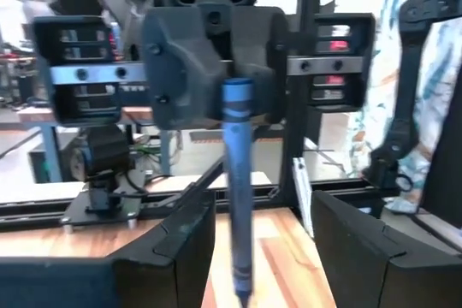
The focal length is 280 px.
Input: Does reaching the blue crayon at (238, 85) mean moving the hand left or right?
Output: left
